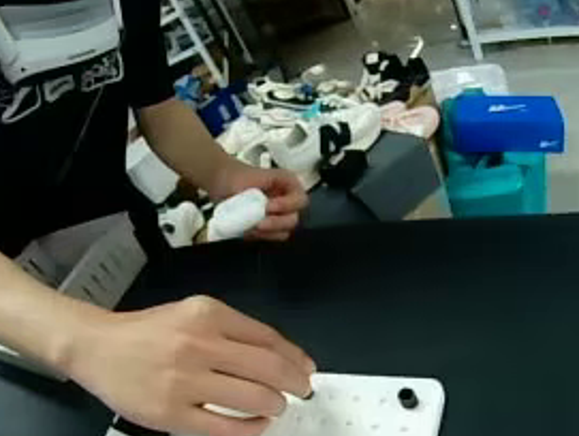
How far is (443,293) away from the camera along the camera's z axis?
1.116ft

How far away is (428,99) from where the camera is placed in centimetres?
131.7

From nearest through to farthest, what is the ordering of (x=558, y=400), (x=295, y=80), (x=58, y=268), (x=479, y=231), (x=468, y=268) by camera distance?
(x=558, y=400) → (x=468, y=268) → (x=479, y=231) → (x=58, y=268) → (x=295, y=80)

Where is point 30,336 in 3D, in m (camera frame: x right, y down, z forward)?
(-0.174, 0.070, 0.258)

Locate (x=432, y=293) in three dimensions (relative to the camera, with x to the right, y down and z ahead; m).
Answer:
(0.115, 0.059, 0.345)

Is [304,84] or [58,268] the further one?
[304,84]

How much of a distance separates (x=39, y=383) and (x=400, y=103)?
1053mm

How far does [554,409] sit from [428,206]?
79.2 cm

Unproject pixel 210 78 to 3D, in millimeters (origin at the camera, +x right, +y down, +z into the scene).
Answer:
(-675, -1217, 3708)

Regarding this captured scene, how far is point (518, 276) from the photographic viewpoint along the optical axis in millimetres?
319

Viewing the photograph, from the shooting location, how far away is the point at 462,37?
3.11 m

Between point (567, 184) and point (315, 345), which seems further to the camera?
point (567, 184)

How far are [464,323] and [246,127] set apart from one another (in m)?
1.27

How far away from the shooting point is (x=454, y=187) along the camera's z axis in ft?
3.96

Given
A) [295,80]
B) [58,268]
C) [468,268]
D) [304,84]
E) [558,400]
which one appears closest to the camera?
[558,400]

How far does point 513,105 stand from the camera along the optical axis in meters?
1.21

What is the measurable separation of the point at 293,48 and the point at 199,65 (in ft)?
4.22

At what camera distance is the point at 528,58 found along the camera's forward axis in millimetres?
2464

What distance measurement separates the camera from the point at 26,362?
0.49m

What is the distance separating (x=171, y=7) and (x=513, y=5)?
253.2 cm

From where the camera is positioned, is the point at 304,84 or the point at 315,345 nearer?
the point at 315,345

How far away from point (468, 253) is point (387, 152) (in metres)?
0.49

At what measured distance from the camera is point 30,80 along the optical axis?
422 mm
